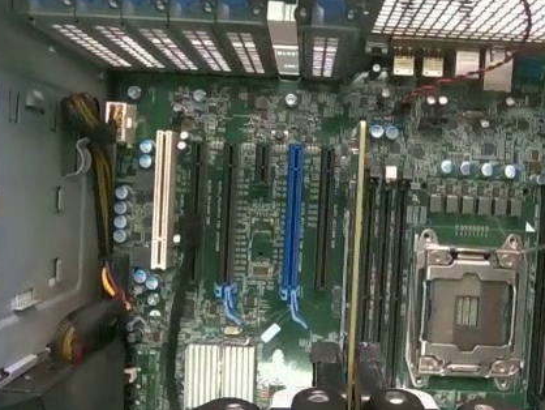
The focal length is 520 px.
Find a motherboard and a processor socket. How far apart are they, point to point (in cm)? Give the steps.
Motherboard: pixel (425, 222), depth ≈ 33.5 cm
Processor socket: pixel (466, 329), depth ≈ 33.5 cm
Offset in the image plane ≈ 7.5 cm
Depth offset = 33.5 − 33.5 = 0.0 cm
Total distance = √(offset in the image plane² + depth offset²) = √(7.5² + 0.0²) = 7.5 cm
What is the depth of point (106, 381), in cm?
28.6
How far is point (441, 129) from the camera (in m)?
0.334
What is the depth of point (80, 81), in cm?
29.3
